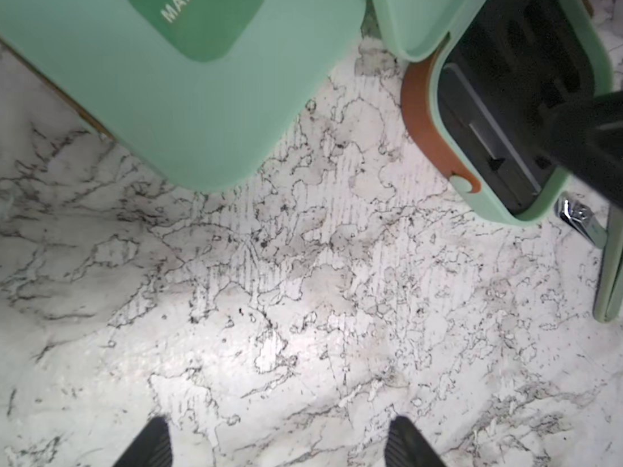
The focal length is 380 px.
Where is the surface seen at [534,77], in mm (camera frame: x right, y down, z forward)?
(111, -74, 203)

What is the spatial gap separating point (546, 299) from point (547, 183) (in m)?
0.08

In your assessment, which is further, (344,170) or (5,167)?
(344,170)

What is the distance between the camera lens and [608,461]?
0.32 m

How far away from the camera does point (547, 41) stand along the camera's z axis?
204 mm

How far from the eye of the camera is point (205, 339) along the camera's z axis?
16.2cm

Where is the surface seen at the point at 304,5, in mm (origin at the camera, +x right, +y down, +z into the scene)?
(-3, -74, 129)

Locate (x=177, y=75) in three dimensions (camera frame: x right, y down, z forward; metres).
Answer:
(-0.043, -0.047, 0.115)

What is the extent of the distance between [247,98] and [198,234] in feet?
0.19

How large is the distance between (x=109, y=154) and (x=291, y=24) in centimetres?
8.0

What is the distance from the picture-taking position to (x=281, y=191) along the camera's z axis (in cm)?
16.7

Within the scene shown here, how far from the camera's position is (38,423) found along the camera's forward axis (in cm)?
13.7

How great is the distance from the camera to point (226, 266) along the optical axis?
161 mm

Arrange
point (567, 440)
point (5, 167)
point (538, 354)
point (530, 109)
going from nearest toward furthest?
point (5, 167) → point (530, 109) → point (538, 354) → point (567, 440)

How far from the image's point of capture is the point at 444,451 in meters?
0.24

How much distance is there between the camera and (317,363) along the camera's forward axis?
18.9 cm

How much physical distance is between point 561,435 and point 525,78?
0.753 feet

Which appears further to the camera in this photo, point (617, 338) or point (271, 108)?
point (617, 338)

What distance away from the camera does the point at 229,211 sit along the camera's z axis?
158 mm

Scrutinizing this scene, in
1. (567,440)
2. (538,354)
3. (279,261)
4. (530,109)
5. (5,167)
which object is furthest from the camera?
(567,440)

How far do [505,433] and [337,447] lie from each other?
0.12 m

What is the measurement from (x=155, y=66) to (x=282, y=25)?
1.77 inches

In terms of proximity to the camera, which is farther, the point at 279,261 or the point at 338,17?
the point at 279,261
